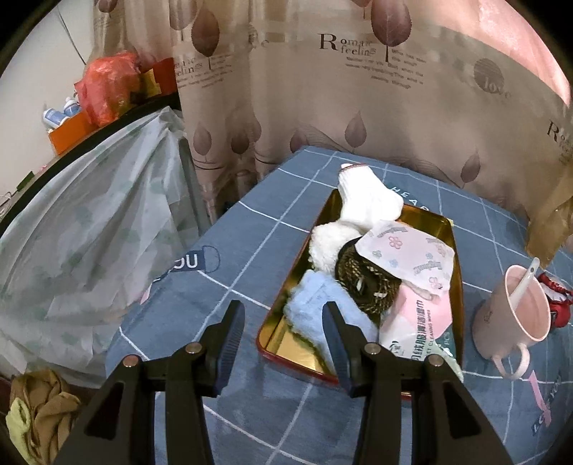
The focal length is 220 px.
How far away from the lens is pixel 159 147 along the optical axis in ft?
1.71

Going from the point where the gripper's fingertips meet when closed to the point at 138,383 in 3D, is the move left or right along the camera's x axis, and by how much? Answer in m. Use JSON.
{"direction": "left", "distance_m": 0.050}

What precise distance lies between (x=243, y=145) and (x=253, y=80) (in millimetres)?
250

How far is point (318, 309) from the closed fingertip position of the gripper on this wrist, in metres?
0.07

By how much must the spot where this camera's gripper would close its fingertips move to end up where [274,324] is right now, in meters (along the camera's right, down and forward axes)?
(-0.007, 0.034, 0.056)

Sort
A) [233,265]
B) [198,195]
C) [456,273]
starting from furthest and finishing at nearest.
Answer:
[198,195] > [233,265] > [456,273]

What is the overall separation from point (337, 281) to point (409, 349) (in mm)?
100

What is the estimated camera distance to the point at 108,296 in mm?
505

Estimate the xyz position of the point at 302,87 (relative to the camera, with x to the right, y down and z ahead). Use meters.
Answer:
(0.046, -0.365, 0.406)

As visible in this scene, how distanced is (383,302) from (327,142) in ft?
1.43

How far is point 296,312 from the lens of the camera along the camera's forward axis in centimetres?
18.9

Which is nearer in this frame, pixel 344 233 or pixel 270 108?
pixel 344 233

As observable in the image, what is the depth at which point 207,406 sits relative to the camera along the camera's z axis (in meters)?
0.15

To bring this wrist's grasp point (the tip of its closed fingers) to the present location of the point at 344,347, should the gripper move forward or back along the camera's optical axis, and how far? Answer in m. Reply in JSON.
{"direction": "back", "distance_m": 0.052}

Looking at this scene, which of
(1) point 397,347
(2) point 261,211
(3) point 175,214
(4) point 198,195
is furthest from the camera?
(4) point 198,195

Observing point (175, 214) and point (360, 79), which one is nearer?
point (360, 79)

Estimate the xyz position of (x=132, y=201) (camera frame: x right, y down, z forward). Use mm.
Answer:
(-433, -129, 516)

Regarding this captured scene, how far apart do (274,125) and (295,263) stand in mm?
418

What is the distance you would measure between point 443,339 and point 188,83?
0.61 m

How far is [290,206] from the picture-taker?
34.4 cm

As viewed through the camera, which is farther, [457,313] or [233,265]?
[233,265]

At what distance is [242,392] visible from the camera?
0.17 meters

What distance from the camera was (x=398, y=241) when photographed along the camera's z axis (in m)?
0.19

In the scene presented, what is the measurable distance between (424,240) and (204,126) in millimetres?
529

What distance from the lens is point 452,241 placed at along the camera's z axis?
214mm

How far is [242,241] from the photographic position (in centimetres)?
29.5

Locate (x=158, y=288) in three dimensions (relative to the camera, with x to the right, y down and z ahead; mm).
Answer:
(-154, 51, 239)
